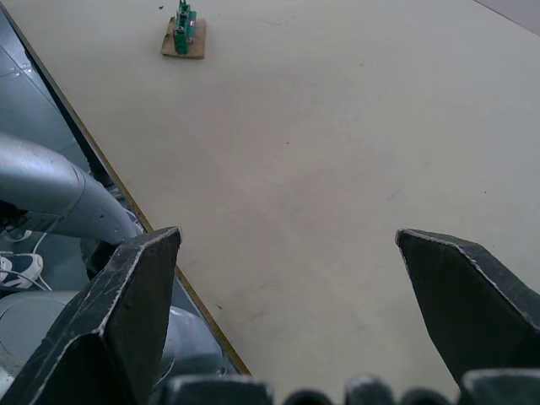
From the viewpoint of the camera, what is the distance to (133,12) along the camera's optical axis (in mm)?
265

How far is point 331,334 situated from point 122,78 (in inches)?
8.04

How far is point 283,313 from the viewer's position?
14.7 cm

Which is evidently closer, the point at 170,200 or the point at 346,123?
the point at 170,200

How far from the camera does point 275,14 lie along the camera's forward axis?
286 mm

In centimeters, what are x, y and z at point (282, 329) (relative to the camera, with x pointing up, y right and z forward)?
(-5.6, 0.4, 14.3)

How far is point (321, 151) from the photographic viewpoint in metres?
0.202

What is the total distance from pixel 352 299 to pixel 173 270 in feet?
0.289

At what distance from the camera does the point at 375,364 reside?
13.7 cm

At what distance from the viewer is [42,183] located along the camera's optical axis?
365 millimetres

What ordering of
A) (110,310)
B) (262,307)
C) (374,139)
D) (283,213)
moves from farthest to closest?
1. (374,139)
2. (283,213)
3. (262,307)
4. (110,310)

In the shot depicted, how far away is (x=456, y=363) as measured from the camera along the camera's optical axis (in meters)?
0.078

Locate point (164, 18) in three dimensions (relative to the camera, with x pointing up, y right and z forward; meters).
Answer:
(0.145, -0.087, 0.264)

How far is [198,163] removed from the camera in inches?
7.43

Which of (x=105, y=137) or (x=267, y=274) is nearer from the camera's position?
(x=267, y=274)

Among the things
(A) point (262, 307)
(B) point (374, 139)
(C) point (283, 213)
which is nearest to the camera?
(A) point (262, 307)

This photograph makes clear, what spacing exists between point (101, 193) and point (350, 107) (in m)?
0.386

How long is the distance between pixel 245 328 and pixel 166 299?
0.060 meters

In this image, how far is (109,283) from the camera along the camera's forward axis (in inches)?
2.64

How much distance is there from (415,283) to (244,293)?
0.256 ft

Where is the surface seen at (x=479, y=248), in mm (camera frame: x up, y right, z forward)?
(-11, 47, 76)

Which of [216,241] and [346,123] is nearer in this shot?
[216,241]

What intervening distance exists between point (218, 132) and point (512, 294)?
17.0 cm
